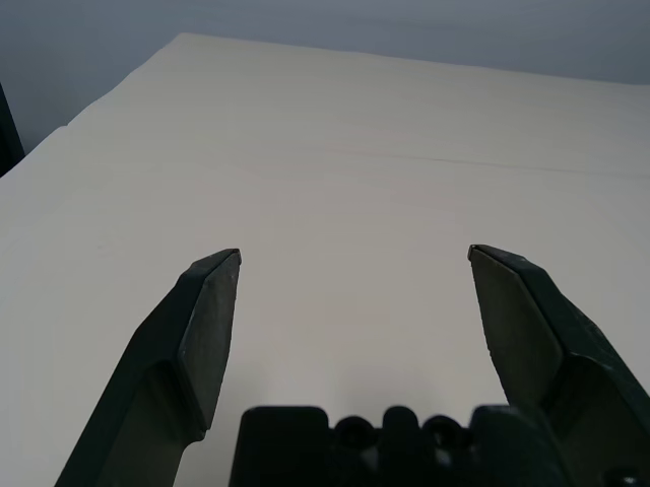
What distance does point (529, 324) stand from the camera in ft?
0.29

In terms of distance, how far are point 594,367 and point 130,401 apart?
0.275 ft

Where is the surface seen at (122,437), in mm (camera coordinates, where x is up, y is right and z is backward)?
(-32, -34, -66)

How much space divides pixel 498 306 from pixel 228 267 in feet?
0.24

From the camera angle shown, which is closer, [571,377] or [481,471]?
[481,471]

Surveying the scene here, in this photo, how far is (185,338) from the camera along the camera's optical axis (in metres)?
0.08

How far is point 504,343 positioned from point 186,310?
7.7 cm

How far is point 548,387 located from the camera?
8.0 centimetres

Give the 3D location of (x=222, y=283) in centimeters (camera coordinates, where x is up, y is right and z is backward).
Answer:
(-1.0, -2.8, -10.9)

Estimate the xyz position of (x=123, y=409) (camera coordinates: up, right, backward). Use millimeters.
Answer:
(-28, -34, -68)

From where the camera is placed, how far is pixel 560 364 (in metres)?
0.08

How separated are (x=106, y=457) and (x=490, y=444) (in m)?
0.06

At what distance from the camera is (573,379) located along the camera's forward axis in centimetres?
7.7

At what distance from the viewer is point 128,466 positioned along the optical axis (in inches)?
2.64

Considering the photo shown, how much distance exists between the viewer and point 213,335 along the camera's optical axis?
0.10 m

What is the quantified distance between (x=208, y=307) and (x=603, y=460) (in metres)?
0.09

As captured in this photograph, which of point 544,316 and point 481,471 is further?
point 544,316

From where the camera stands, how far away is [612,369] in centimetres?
7.1

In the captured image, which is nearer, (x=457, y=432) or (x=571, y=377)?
(x=457, y=432)

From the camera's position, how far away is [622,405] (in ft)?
0.22
